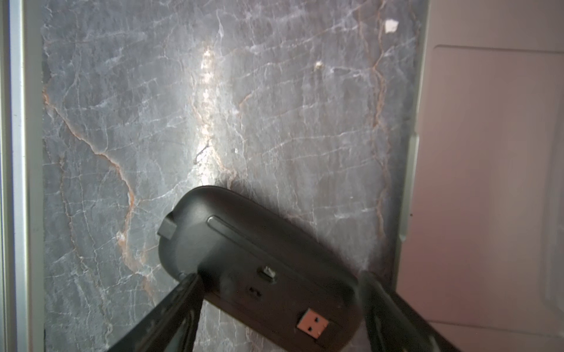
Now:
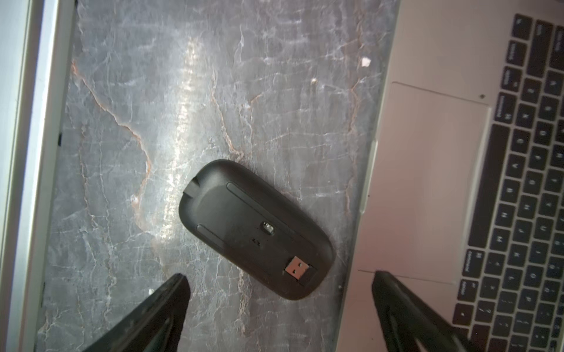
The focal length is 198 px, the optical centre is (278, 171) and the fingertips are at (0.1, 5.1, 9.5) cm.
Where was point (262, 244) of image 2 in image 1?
[263, 295]
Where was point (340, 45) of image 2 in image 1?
[351, 9]
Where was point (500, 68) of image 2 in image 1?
out of view
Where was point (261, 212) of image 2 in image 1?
[256, 253]
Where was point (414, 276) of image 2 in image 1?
[489, 325]
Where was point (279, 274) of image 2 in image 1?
[290, 332]
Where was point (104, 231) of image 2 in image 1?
[94, 273]
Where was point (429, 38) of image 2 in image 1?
out of view
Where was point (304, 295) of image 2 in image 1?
out of view
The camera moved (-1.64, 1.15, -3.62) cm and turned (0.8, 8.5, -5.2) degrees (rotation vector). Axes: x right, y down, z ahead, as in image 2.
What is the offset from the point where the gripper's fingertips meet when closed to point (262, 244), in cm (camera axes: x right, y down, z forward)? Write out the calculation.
Same point in image 1: (263, 295)
Lens distortion: small
With the camera's turn undone = (263, 295) rotated by (-0.8, -8.5, 5.2) degrees = (221, 299)
Disparity in y = 299 - 244 = 55 px
Pixels from centre = 299 - 171 = 128 px
Depth = (focal length × move down - pixels from centre × move ahead) / disparity = (198 × 1.15 - 128 × (-3.62)) / 55 = (227.7 - (-463.36)) / 55 = 691.06 / 55 = 12.6 cm
Right of the camera ≈ -1.0 cm
Down from the camera ≈ 4.3 cm
Offset = (right, down, depth) - fingertips = (-1.0, 4.3, 12.6) - (0.1, 5.1, 9.5) = (-1.1, -0.8, 3.1) cm
Between the fingers? no
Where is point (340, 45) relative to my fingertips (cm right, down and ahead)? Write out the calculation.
Same point in image 1: (351, 9)
Lens distortion: small
With the camera's turn undone = (351, 9) rotated by (-0.8, -8.5, 5.2) degrees = (332, 26)
Disparity in y = 26 - 45 = -19 px
Pixels from centre = 26 - 171 = -145 px
Depth = (focal length × move down - pixels from centre × move ahead) / disparity = (198 × 1.15 - (-145) × (-3.62)) / (-19) = (227.7 - 524.9) / (-19) = -297.2 / (-19) = 15.6 cm
Right of the camera ≈ 4.9 cm
Down from the camera ≈ -9.3 cm
Offset = (right, down, depth) - fingertips = (4.9, -9.3, 15.6) - (0.1, 5.1, 9.5) = (4.8, -14.4, 6.1) cm
Between the fingers? no
